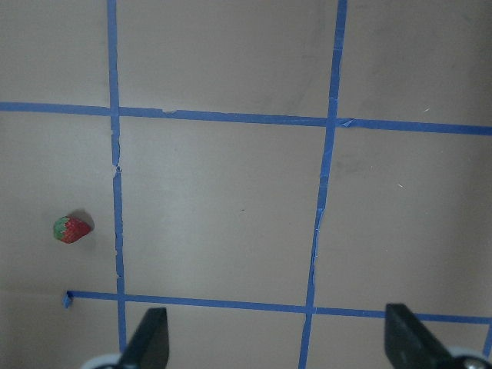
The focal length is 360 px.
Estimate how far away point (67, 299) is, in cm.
45.7
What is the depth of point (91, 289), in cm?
45.9
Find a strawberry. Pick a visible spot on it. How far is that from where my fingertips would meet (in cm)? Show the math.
Where the fingertips would meet: at (274, 314), depth ≈ 16.0 cm
Strawberry: at (69, 228), depth ≈ 40.8 cm
Ahead = object depth - fingertip depth = 40.8 - 16.0 = 24.8 cm
Right of the fingertips ≈ -21.6 cm
Down from the fingertips ≈ -0.9 cm
Straight-line distance = √(ahead² + right² + down²) = √(24.8² + (-21.6)² + (-0.9)²) = 32.9 cm
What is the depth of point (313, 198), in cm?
41.8
